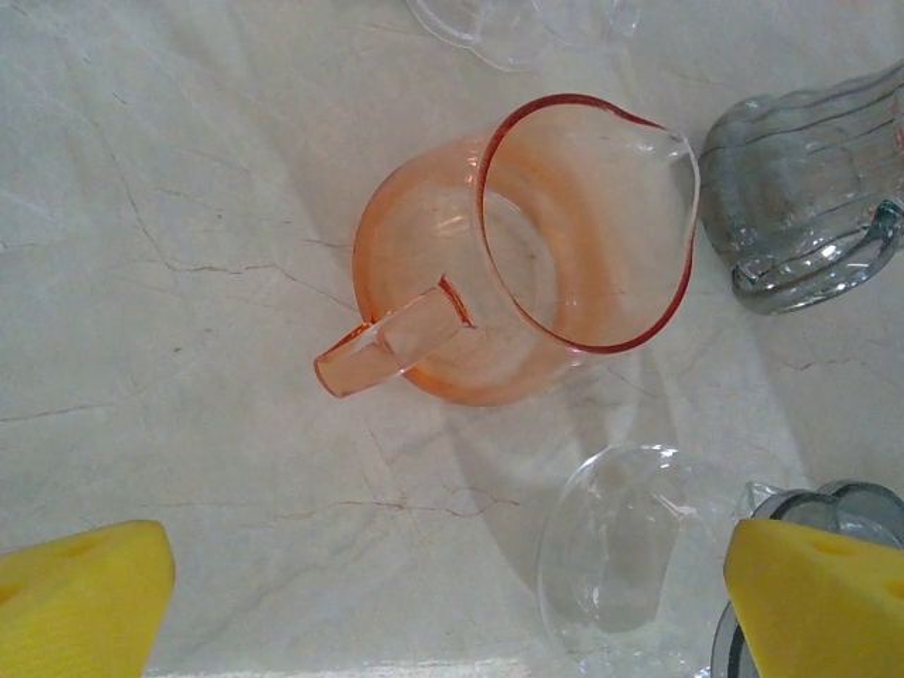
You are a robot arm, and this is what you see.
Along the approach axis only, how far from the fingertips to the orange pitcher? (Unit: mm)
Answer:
172
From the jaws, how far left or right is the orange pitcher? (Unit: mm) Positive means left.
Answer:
-35
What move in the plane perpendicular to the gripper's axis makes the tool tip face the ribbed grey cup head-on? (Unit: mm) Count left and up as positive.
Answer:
(-156, +24)
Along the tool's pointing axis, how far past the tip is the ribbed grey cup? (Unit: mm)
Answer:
172
